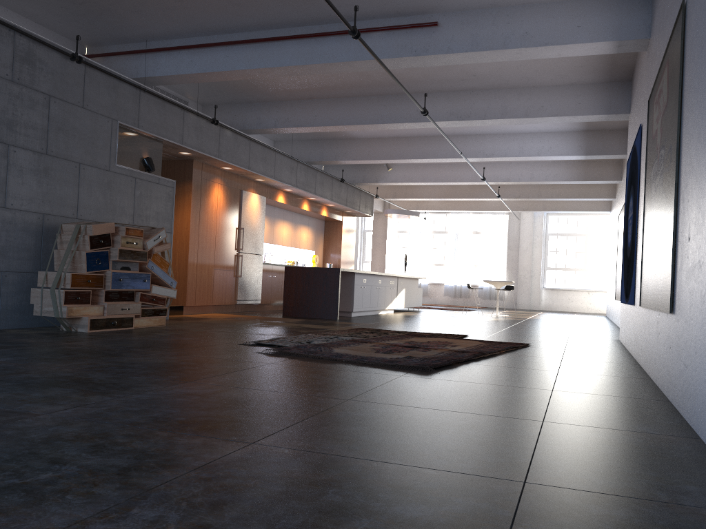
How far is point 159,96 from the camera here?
8836mm

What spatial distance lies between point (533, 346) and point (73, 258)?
5552 mm

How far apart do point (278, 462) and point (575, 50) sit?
20.7 feet

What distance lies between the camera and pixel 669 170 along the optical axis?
14.6 ft

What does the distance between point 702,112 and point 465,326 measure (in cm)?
807

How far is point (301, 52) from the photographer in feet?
25.8

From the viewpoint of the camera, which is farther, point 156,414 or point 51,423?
point 156,414

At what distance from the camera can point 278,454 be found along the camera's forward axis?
238 centimetres

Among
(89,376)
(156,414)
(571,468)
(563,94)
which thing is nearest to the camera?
(571,468)

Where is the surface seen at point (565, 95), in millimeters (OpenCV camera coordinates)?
(2924, -2873, 9607)

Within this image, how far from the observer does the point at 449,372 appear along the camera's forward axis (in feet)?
16.1

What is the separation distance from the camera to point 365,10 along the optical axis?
24.1 ft

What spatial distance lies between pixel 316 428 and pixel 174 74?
7126 mm

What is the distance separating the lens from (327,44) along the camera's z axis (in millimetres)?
7754

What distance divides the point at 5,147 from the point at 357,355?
4.55m

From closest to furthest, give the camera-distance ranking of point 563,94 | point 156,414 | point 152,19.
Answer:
point 156,414
point 152,19
point 563,94

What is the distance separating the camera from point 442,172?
16.1 m

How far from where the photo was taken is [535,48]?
22.9ft

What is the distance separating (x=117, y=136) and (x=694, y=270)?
7.39 metres

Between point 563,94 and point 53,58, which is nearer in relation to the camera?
point 53,58

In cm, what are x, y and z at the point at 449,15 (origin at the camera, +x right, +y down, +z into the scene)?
(84, -312, 727)

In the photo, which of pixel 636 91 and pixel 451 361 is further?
pixel 636 91

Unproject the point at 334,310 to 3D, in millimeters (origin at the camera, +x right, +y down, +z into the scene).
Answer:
(-823, 617, 11352)
